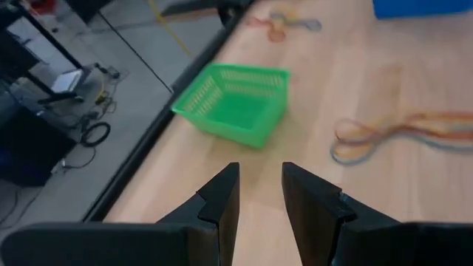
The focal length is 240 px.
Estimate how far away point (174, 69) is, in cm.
249.4
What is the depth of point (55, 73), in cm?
322.5
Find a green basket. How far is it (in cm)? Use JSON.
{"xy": [232, 103], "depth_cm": 41.2}
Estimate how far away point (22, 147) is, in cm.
190.0
